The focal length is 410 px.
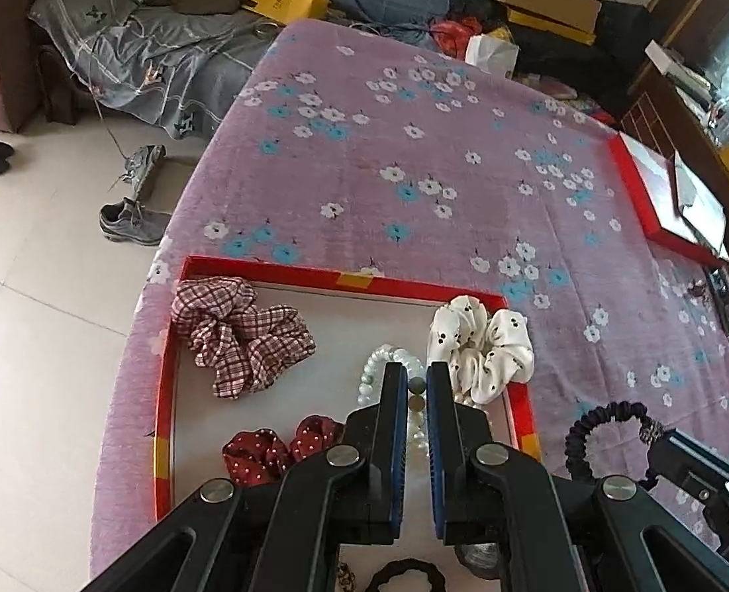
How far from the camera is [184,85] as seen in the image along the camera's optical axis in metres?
1.03

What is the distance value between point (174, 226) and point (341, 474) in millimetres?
306

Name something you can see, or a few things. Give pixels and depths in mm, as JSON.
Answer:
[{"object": "red-rimmed white tray", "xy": [348, 282], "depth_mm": 312}, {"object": "red dotted scrunchie", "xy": [272, 453], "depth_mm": 222}, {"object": "plaid scrunchie", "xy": [242, 334], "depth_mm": 257}, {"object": "white spotted scrunchie", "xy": [484, 344], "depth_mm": 322}]

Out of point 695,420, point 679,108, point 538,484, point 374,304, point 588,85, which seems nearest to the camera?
point 538,484

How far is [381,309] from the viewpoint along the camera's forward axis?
1.075 ft

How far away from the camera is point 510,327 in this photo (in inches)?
11.97

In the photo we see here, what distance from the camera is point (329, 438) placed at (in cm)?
23.9

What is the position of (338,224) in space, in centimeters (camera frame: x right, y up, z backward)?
(-2.4, 6.5, -37.1)

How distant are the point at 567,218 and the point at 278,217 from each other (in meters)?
0.36

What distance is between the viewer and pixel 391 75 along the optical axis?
519mm

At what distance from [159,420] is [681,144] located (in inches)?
50.77

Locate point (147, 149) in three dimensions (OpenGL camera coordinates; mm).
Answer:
(-757, 475, -1187)

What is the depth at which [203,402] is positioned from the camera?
25.4 centimetres

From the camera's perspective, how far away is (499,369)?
29.3 centimetres

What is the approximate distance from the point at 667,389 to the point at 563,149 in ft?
1.30

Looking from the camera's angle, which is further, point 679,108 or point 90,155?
point 90,155

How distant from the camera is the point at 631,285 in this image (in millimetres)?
452

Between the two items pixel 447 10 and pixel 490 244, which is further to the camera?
pixel 447 10
